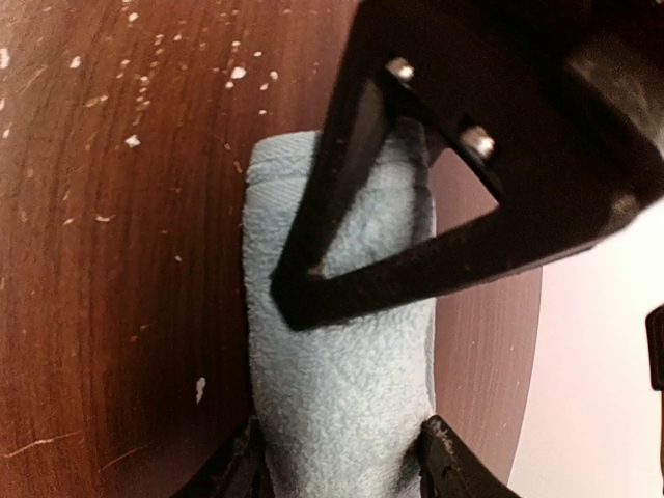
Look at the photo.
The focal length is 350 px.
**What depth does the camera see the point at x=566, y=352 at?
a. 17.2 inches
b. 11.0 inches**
a

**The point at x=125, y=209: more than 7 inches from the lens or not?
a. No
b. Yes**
a

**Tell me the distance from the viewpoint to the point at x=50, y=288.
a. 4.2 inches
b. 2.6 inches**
b

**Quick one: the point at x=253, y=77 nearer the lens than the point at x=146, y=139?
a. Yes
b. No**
b

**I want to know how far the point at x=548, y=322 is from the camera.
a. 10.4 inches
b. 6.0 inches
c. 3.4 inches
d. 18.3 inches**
d

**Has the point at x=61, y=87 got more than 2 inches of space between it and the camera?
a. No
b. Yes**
b

